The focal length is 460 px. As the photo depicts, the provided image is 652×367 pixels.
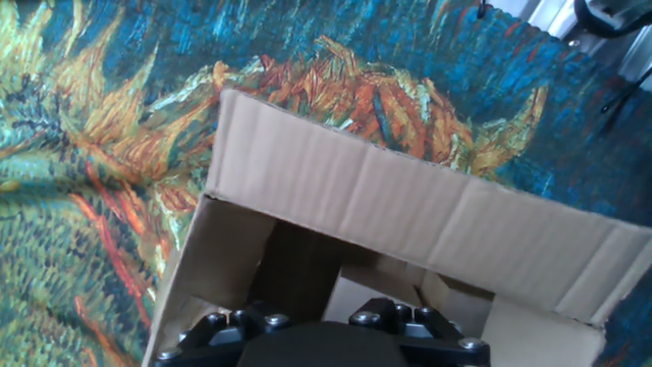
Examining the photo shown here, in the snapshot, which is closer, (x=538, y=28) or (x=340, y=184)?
(x=340, y=184)

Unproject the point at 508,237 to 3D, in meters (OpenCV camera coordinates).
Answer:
(0.075, 0.034, 0.179)

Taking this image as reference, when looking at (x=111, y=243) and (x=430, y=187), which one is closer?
(x=430, y=187)

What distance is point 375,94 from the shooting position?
355mm

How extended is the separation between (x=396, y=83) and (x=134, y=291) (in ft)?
0.884

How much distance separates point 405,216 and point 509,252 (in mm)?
47

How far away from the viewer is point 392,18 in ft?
1.162

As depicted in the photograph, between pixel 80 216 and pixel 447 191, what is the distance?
1.023 feet

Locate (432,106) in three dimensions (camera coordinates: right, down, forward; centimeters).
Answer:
(8.5, -3.8, 35.1)

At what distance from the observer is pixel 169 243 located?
13.98 inches

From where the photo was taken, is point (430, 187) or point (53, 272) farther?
point (53, 272)

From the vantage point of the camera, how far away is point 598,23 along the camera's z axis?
1.025 feet

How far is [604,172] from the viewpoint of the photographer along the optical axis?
0.339m

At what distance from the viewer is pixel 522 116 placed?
0.347 meters

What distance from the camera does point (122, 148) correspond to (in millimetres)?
342

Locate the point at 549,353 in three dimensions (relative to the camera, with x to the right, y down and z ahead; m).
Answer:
(0.105, 0.094, 0.203)

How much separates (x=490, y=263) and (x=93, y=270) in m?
0.315

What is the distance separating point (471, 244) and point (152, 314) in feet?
0.910

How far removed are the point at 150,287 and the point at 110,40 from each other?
0.666ft

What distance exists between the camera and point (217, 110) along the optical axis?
349 mm

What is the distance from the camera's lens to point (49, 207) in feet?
1.192
